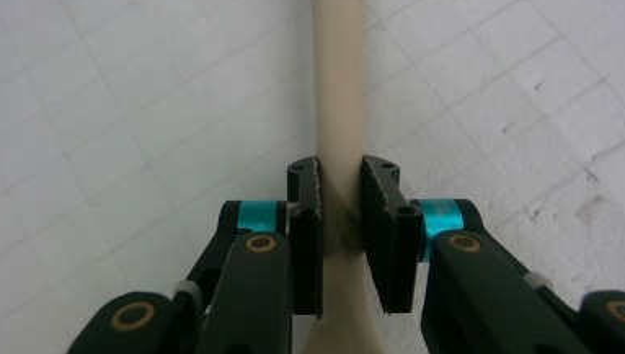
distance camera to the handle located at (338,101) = 10.1 centimetres
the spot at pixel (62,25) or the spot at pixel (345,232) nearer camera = The spot at pixel (345,232)
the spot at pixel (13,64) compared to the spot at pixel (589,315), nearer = The spot at pixel (589,315)
